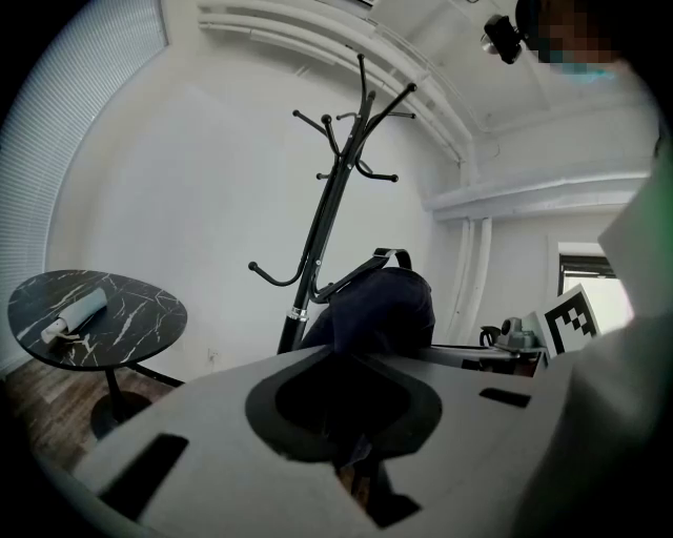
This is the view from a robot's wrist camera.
Input: Distance between the spot at (338, 143) and the spot at (463, 331) please
In inches, please. A rough figure will do. Just the number.
Output: 71
Input: Where in the image do you see a stand, and how far from the camera (in inches)?
Output: (334, 200), 14 inches
